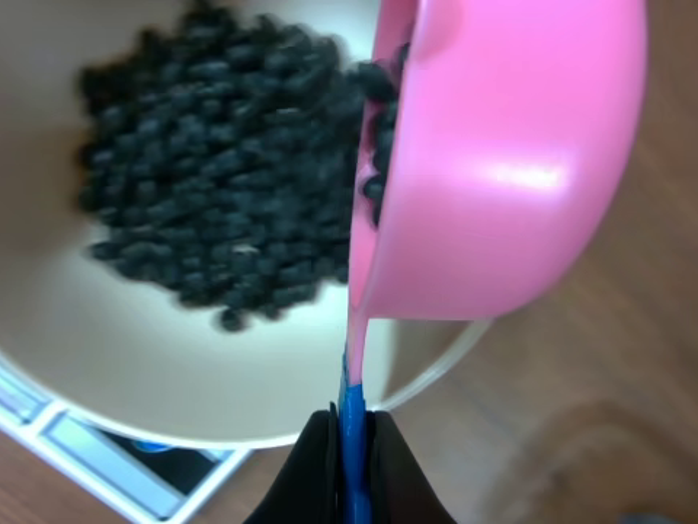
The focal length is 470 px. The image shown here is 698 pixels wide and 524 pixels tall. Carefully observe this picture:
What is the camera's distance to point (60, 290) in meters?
0.15

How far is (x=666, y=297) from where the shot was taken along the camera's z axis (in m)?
0.26

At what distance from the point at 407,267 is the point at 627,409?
9.52 inches

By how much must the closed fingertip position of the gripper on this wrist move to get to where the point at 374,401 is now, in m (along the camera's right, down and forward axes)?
(0.007, 0.004, 0.038)

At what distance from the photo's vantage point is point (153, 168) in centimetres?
16.6

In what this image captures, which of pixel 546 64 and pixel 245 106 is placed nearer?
pixel 546 64

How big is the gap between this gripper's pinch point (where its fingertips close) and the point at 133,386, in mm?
76

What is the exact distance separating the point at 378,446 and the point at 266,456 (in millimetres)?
178

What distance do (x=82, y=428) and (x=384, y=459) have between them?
184 millimetres

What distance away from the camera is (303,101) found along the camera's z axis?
0.574 ft

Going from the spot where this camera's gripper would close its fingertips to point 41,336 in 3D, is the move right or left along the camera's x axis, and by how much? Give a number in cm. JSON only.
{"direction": "left", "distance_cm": 8.4}

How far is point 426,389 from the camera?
9.62 inches

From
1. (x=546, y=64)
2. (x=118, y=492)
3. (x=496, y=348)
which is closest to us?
(x=546, y=64)

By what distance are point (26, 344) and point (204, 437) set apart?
52 mm

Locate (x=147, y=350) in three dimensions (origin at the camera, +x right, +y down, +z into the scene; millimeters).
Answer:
(-66, 29, 154)

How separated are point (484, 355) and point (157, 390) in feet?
0.55

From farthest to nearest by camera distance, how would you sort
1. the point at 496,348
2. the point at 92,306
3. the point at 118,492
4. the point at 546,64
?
1. the point at 496,348
2. the point at 118,492
3. the point at 92,306
4. the point at 546,64

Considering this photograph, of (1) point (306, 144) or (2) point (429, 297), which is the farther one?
(1) point (306, 144)

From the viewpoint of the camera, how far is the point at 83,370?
13.0 centimetres

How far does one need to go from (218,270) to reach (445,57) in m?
0.12

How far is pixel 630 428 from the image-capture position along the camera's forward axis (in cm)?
26.5

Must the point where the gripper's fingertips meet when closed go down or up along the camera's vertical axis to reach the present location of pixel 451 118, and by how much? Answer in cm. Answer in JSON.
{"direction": "up", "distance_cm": 5.9}

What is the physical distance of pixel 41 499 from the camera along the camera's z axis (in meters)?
0.22

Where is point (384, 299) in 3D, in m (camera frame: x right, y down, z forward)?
(0.007, 0.008, 0.096)

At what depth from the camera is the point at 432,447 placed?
0.813 feet

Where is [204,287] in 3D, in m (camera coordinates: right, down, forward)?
(-0.053, 0.009, 0.174)

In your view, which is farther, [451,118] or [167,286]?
[167,286]
